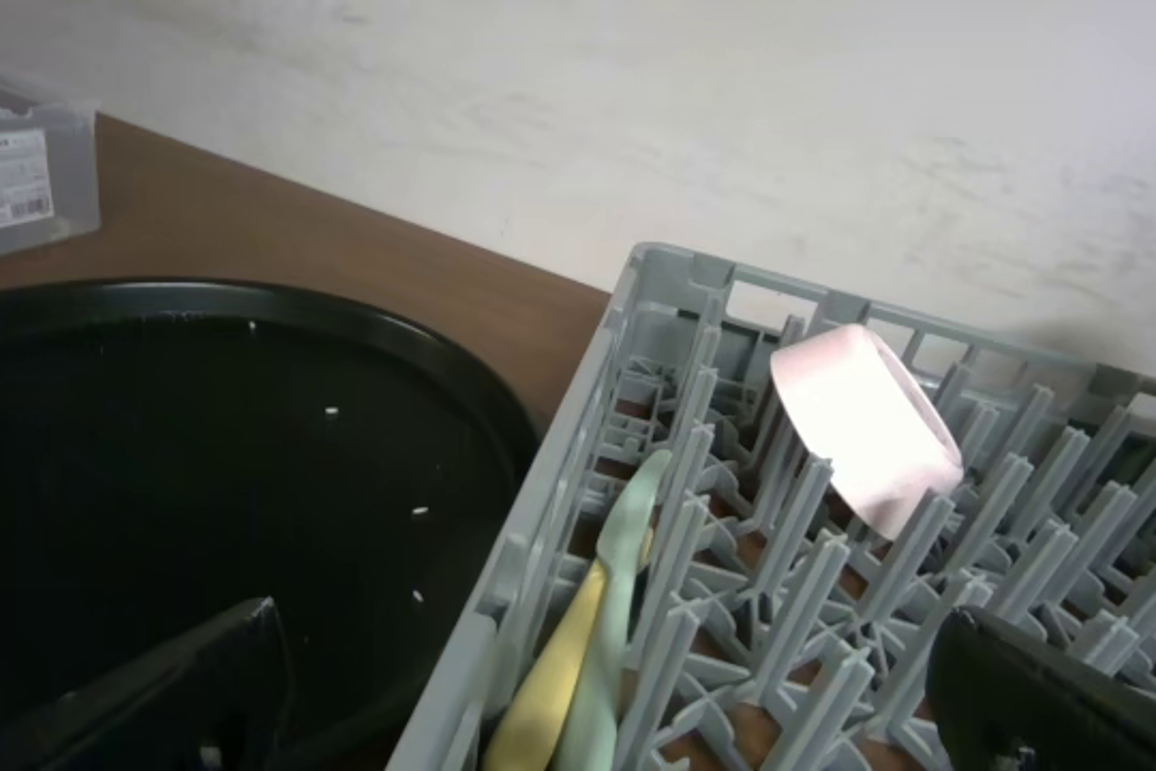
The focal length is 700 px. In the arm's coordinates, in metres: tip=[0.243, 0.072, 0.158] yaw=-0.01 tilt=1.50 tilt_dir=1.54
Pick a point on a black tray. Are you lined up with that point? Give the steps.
Black tray: pixel (219, 442)
Going straight down, the gripper lands: below the picture
Offset right in the picture ≈ -0.172 m
Offset up in the picture ≈ 0.229 m
Picture right, in the arm's axes = (cos(yaw), sin(yaw)) = (cos(-0.01), sin(-0.01)) = (1.000, -0.010)
Picture up, in the arm's axes = (-sin(yaw), cos(yaw)) = (0.010, 1.000)
Move = offset right · picture right + offset up · picture up = -0.172 · (1.000, -0.010) + 0.229 · (0.010, 1.000) = (-0.170, 0.231) m
Goal = tip + move = (0.243, 0.072) + (-0.170, 0.231) = (0.073, 0.303) m
Distance to move = √((-0.170)² + 0.231²) = 0.287 m
Lined up (within 0.02 m)? 0.287 ≥ 0.02, so no
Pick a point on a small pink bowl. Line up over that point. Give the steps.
Small pink bowl: pixel (861, 414)
Going straight down, the gripper lands: below the picture
Offset right in the picture ≈ 0.136 m
Offset up in the picture ≈ 0.216 m
Picture right, in the arm's axes = (cos(yaw), sin(yaw)) = (cos(-0.01), sin(-0.01)) = (1.000, -0.010)
Picture up, in the arm's axes = (-sin(yaw), cos(yaw)) = (0.010, 1.000)
Move = offset right · picture right + offset up · picture up = 0.136 · (1.000, -0.010) + 0.216 · (0.010, 1.000) = (0.138, 0.215) m
Goal = tip + move = (0.243, 0.072) + (0.138, 0.215) = (0.381, 0.287) m
Distance to move = √(0.138² + 0.215²) = 0.255 m
Lined up before the move (within 0.02 m)? 0.255 ≥ 0.02, so no
